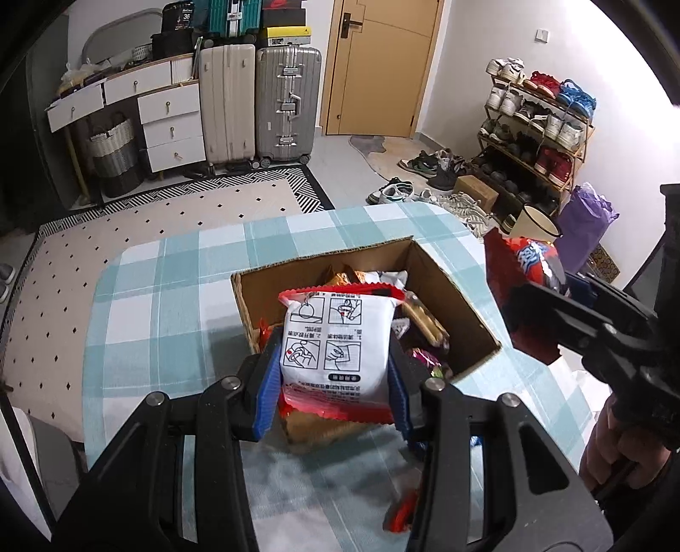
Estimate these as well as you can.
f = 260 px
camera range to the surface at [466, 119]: 170 centimetres
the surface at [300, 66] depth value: 107 centimetres
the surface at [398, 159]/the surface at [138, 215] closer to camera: the surface at [138, 215]
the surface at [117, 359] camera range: 23 centimetres
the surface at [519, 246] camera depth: 9 centimetres
